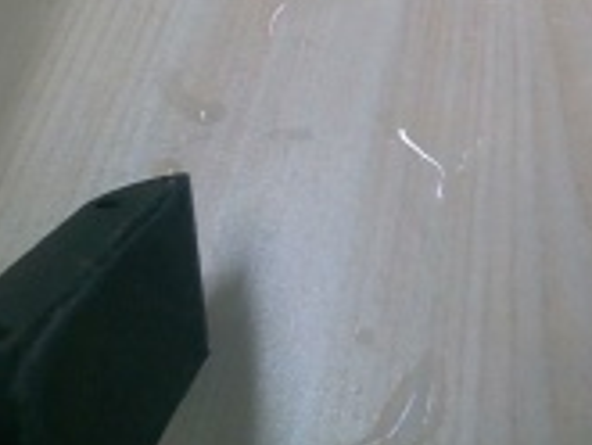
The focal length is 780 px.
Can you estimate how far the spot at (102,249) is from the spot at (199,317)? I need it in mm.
28 mm.
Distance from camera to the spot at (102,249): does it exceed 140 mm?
No.
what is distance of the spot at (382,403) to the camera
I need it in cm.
10.1 cm.
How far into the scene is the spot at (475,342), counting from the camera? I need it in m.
0.102 m.
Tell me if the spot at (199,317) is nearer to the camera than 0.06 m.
No.
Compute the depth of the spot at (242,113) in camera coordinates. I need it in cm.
12.3 cm.
